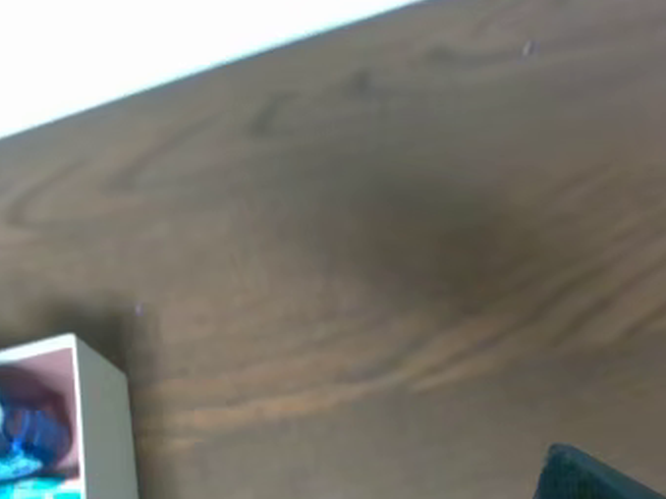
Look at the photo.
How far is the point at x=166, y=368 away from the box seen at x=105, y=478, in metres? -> 0.113 metres
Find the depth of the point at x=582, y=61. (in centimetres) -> 56.2 centimetres
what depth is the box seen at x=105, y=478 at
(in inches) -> 14.6 inches
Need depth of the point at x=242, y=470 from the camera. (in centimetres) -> 43.0 centimetres
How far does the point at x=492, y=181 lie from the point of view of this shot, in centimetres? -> 51.8 centimetres
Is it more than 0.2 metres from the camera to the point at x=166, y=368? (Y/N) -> Y
